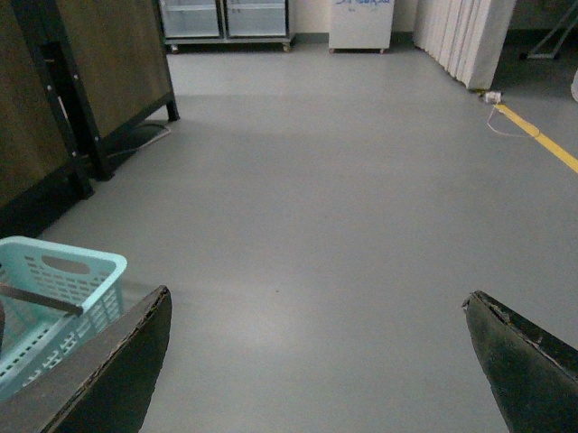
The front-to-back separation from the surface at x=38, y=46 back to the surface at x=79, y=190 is 212 mm.
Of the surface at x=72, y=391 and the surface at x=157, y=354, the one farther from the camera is the surface at x=157, y=354.
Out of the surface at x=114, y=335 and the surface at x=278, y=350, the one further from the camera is the surface at x=278, y=350.
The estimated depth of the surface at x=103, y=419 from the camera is 70 mm.
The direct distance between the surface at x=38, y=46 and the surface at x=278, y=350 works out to 1023 mm.
